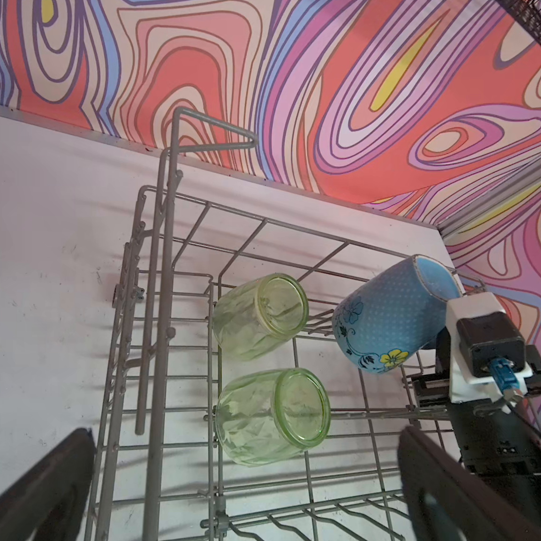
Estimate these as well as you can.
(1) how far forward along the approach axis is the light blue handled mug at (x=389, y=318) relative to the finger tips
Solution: Around 7.1 inches.
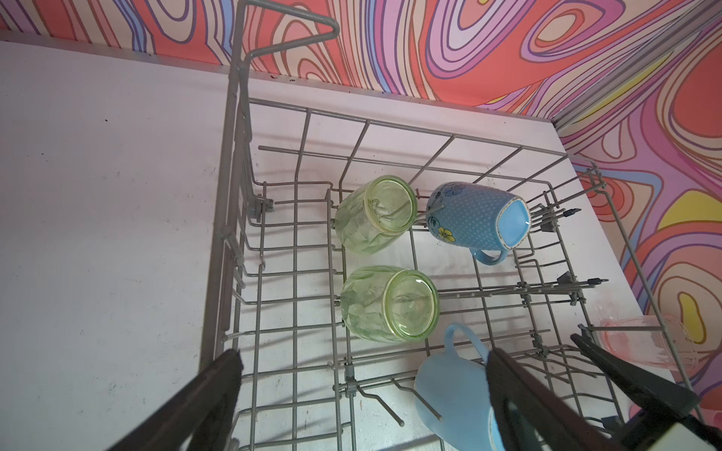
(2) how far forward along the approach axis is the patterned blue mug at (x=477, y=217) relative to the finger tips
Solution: Around 7.5 inches.
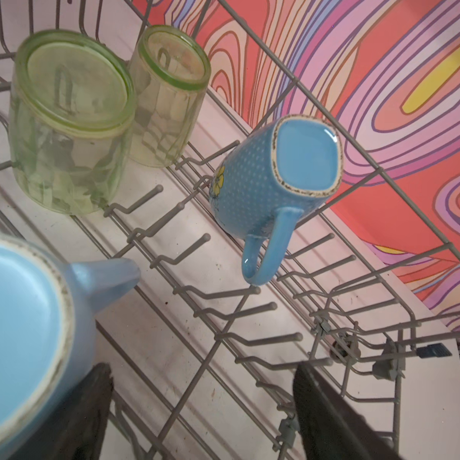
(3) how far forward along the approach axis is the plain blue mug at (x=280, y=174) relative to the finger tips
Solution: Around 3.6 inches.
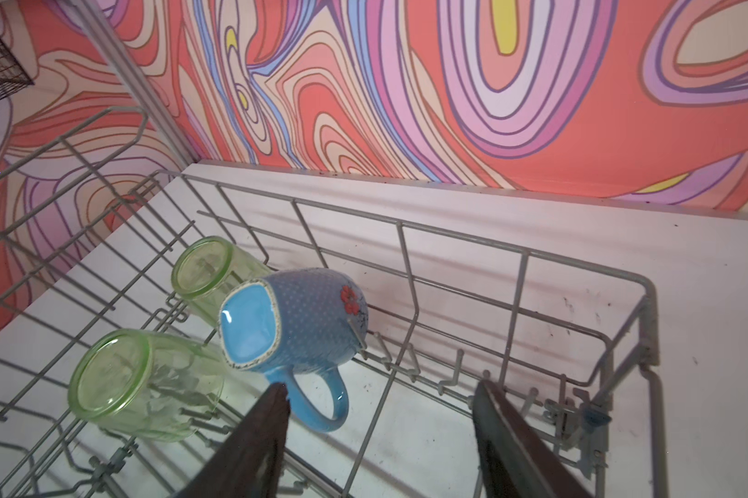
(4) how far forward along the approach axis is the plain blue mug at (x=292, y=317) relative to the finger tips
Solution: Around 3.5 inches.
